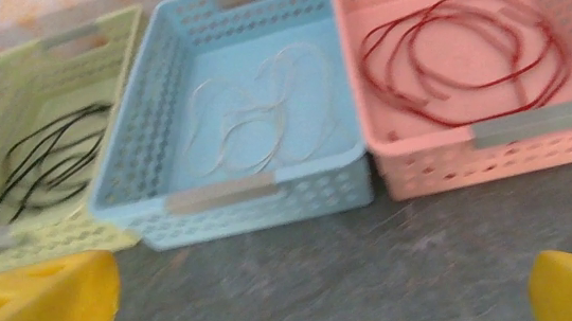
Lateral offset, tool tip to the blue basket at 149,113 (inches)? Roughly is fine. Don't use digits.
Left: seven inches.
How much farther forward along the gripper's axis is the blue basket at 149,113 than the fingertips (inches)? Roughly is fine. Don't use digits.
Twelve inches.
